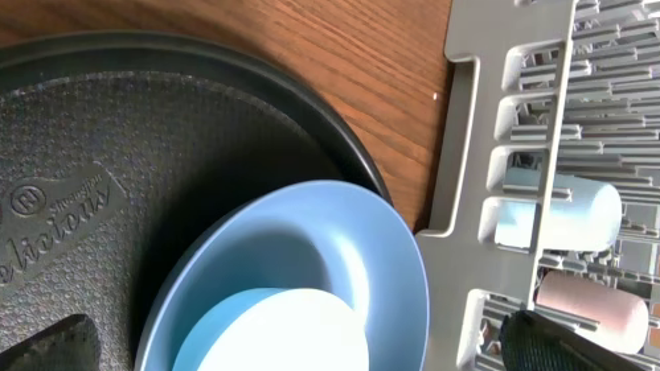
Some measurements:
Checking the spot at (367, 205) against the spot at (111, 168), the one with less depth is the spot at (111, 168).
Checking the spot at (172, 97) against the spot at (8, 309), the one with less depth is the spot at (8, 309).
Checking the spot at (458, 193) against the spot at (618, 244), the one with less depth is the spot at (458, 193).
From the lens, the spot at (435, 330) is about 34 cm away.
